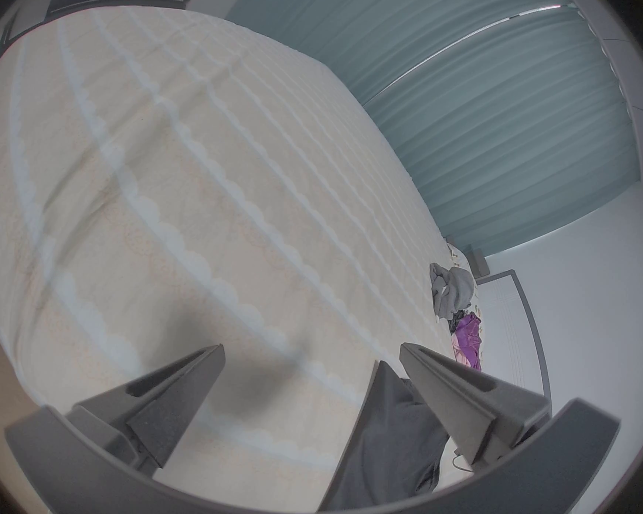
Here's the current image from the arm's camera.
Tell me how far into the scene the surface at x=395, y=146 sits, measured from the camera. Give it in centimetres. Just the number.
128.4
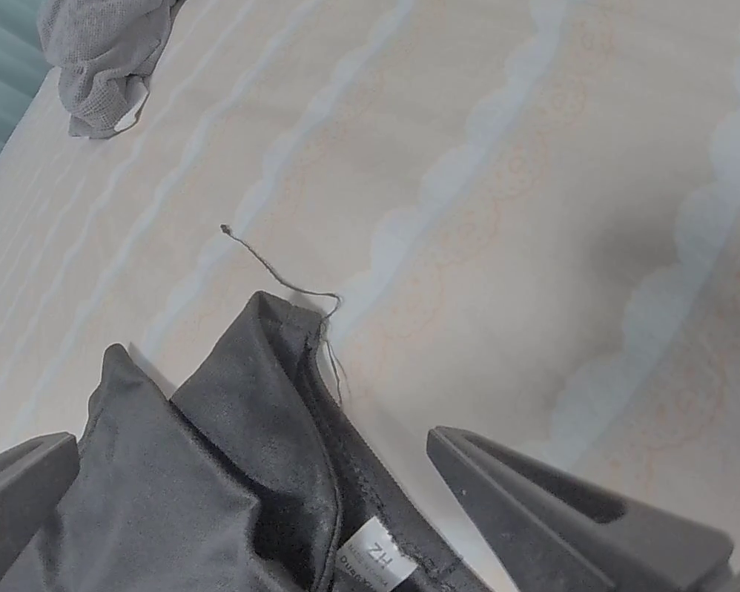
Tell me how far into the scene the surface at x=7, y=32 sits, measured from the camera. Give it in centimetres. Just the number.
71.0
